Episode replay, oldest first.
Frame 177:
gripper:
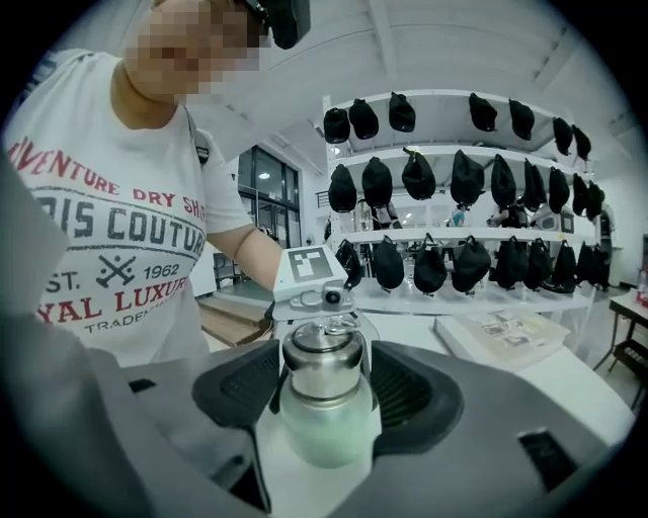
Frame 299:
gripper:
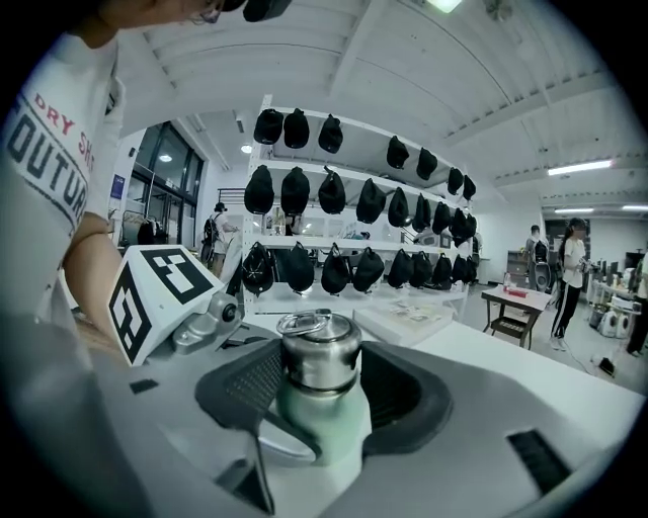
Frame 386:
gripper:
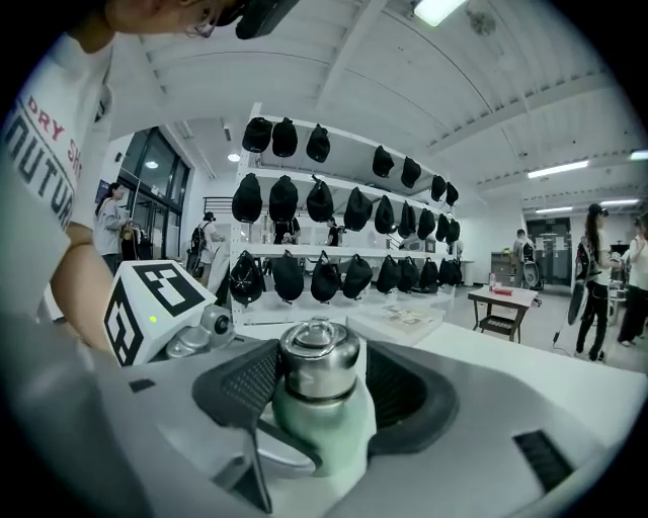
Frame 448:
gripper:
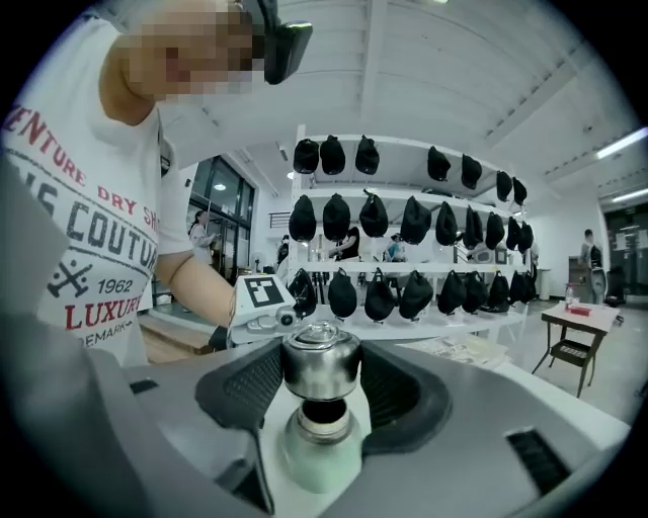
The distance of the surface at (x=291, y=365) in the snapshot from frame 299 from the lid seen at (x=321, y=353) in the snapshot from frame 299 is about 1.1 in.
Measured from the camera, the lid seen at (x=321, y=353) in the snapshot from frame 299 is 3.6 in away.
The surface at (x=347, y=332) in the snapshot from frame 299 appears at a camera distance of 4.0 in.
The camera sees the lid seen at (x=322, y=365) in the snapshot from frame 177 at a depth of 3.0 in.
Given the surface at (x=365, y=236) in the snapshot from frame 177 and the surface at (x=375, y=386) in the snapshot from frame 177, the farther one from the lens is the surface at (x=365, y=236) in the snapshot from frame 177.
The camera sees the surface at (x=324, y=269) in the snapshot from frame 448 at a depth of 32.0 in.
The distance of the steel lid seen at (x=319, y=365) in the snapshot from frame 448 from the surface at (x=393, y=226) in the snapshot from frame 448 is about 61.8 in.
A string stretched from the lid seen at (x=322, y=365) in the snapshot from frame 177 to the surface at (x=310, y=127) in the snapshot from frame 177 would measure 227.0 in.
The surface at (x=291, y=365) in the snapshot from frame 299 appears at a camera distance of 3.9 in.
